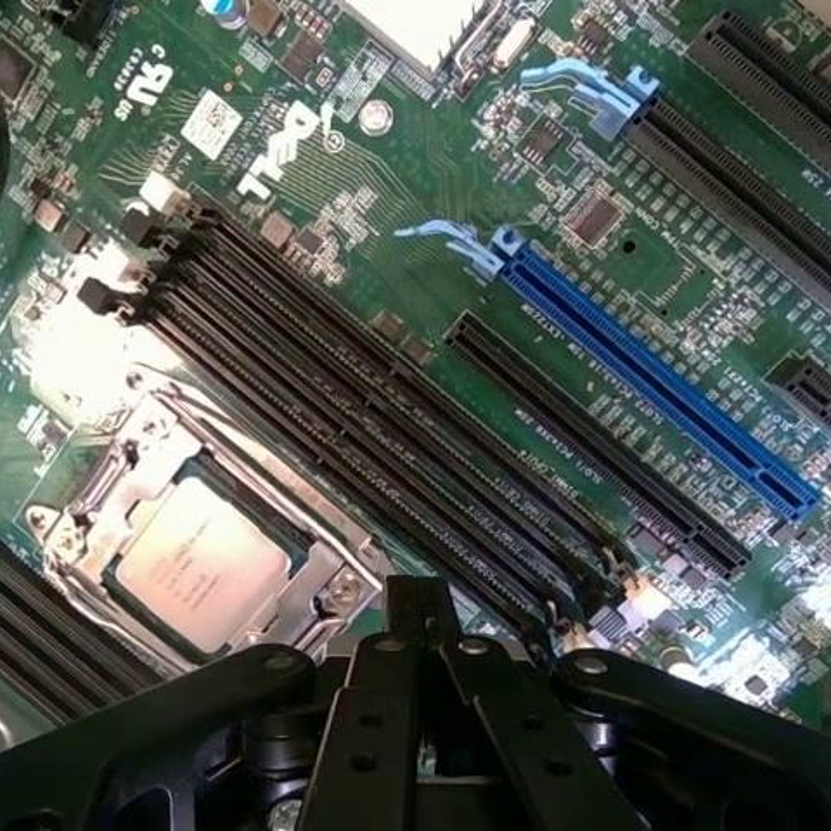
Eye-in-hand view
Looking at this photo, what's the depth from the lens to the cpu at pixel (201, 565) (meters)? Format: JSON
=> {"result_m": 0.19}
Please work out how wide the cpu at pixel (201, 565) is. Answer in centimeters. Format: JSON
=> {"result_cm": 4}
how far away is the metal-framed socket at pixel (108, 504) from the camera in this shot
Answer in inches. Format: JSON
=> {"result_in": 8}
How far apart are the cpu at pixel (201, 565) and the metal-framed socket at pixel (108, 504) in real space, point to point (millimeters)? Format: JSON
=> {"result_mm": 32}
